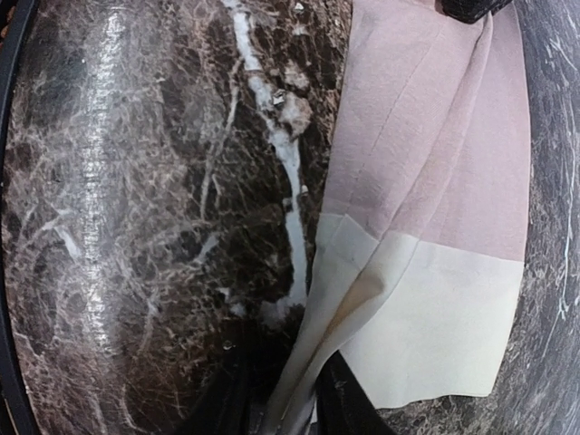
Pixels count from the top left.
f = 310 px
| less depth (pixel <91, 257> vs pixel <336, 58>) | Pixel <91, 257>. |
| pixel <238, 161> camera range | 9.4 cm. |
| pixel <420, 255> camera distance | 11.4 cm. |
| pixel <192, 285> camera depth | 9.0 cm. |
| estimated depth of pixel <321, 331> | 10.1 cm. |
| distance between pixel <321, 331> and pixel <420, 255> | 5.0 cm. |
